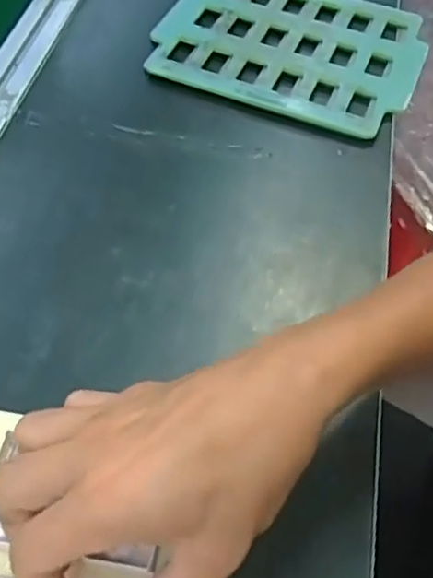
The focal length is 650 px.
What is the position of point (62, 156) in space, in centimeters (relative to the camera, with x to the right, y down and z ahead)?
(-11.6, -10.2, 49.3)

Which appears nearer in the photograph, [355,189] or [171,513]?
[171,513]

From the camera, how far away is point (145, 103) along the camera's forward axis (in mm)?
528

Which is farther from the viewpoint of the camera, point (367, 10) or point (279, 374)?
point (367, 10)

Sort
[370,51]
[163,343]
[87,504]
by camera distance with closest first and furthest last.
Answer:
[87,504]
[163,343]
[370,51]

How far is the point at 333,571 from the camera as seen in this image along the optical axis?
0.340m

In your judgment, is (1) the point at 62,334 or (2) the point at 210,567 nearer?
(2) the point at 210,567

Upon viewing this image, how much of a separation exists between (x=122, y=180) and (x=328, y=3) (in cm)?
27.3

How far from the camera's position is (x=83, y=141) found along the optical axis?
49.9cm

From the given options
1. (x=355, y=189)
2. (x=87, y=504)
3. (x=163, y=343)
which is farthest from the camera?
(x=355, y=189)

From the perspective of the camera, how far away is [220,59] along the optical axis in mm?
547

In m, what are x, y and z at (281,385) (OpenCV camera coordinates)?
(0.026, 0.038, 0.260)

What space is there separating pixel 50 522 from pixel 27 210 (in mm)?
261

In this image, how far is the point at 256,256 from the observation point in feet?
1.436

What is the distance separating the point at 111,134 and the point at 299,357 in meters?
0.300

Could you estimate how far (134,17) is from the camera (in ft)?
1.865

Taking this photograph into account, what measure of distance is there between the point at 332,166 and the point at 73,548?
330mm

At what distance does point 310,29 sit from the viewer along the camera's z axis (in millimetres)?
557

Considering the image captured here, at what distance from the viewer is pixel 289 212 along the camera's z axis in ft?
1.509

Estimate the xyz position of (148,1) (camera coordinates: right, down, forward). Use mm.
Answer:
(-62, -266, 583)

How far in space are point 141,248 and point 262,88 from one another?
0.175 meters

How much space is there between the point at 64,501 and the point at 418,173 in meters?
0.604

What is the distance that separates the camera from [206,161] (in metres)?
0.478
